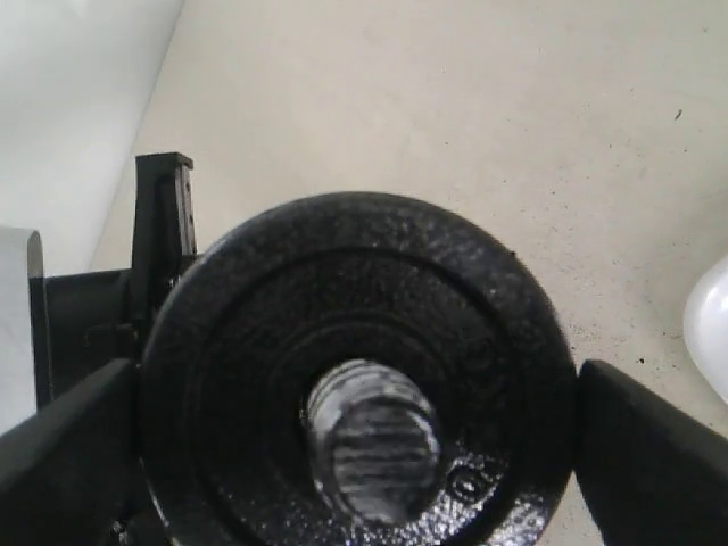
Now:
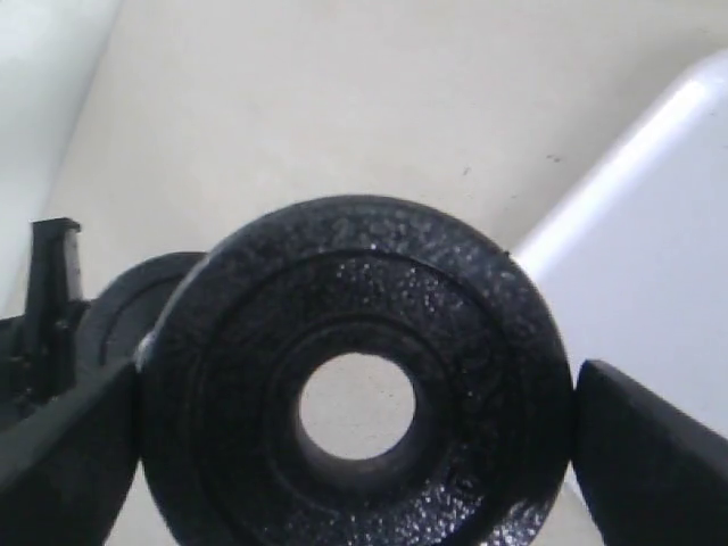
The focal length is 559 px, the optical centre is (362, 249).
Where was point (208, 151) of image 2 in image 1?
[316, 88]
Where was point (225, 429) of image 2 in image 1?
moved
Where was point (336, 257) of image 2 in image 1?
moved
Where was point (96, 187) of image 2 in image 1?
[189, 125]
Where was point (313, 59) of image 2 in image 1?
out of view
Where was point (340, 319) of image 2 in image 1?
moved
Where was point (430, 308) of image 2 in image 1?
moved
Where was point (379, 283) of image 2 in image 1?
moved
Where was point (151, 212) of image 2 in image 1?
[249, 154]
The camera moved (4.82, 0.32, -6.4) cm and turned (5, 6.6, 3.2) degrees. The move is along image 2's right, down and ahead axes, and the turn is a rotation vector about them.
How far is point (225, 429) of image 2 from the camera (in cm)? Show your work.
Same point in image 1: it moved, so can't triangulate
Depth ≈ 9.4 cm
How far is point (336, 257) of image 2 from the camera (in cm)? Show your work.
Same point in image 1: it moved, so can't triangulate
Depth ≈ 9.4 cm
